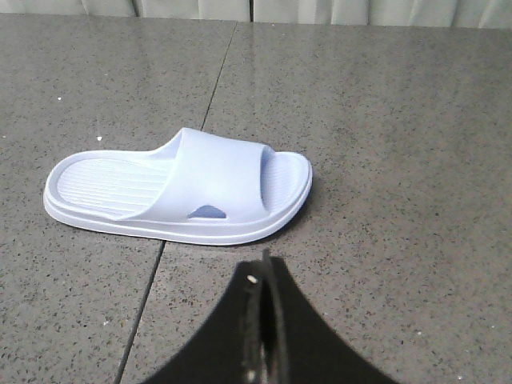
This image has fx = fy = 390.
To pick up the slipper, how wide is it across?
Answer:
roughly 9.9 centimetres
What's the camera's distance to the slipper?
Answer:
roughly 32.2 centimetres
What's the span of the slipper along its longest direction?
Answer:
roughly 22.8 centimetres
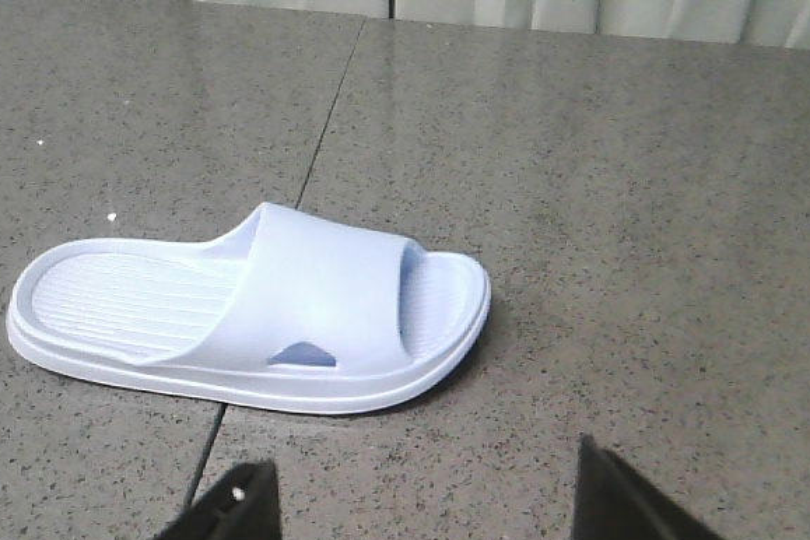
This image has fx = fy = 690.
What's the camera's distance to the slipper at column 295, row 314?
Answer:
roughly 31.5 centimetres
